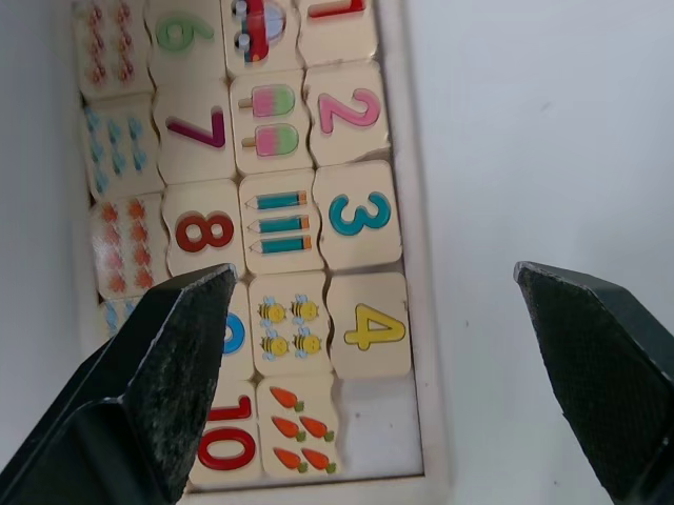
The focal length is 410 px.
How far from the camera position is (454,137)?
143 mm

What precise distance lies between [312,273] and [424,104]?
7.1 centimetres

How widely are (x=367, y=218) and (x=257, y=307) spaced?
0.050 m

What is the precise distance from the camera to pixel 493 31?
143 millimetres

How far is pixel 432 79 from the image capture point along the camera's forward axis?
5.63 inches

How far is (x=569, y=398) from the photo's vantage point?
0.081 m

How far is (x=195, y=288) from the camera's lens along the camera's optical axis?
80 mm

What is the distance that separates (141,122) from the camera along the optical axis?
148 millimetres

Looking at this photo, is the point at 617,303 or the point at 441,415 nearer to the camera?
the point at 617,303

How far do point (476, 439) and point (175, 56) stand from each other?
17.5cm

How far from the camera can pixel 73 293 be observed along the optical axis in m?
0.151

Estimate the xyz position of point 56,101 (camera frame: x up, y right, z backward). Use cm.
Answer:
(5.6, -10.5, -15.2)

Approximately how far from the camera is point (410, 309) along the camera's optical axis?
5.61 inches

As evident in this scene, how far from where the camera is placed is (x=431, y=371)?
14.2cm

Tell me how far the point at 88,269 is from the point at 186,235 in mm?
40

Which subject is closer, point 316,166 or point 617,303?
point 617,303

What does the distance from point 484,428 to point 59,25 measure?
0.216m

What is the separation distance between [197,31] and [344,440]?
0.514ft

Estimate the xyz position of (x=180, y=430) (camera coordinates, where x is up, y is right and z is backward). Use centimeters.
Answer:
(-3.2, -2.7, -7.0)

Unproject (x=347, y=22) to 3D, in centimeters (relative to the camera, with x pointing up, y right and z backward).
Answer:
(8.1, 0.5, -14.4)

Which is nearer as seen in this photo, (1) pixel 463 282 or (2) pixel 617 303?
(2) pixel 617 303
